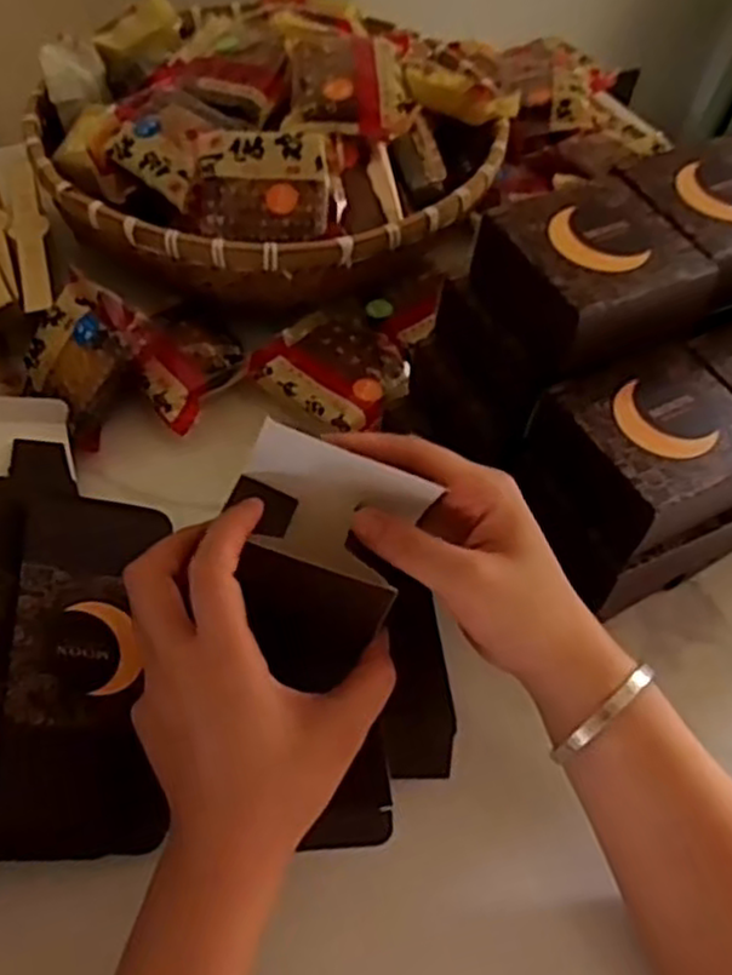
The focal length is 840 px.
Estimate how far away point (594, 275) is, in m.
0.418
